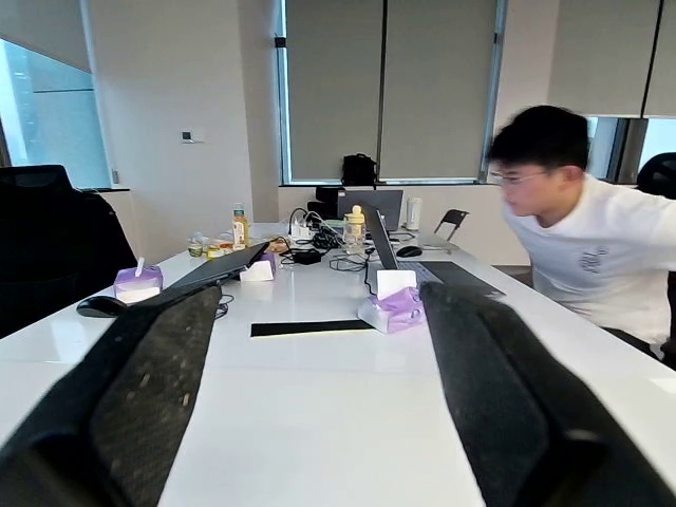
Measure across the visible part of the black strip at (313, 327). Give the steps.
Real span ~ 23.9 cm
Edge pixels: (250, 330), (370, 325)
Span in the image = sqrt((370 - 250)**2 + (330 - 325)**2) = 120 px
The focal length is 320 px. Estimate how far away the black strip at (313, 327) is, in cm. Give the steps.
Depth = focal length * real span / span in the image = 320 * 23.9 / 120 = 63.7 cm
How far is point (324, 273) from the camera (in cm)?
100.3
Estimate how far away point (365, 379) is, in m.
0.473
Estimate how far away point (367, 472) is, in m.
0.324
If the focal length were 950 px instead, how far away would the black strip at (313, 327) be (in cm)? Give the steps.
Depth = focal length * real span / span in the image = 950 * 23.9 / 120 = 189.2 cm
